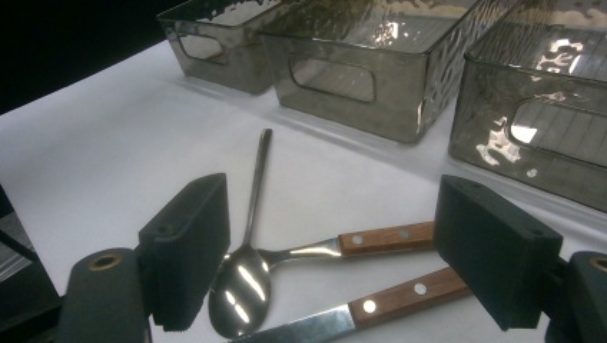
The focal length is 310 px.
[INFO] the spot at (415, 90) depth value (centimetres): 21.1
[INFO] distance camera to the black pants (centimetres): Can't see any black pants
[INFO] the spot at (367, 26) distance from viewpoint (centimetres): 41.0
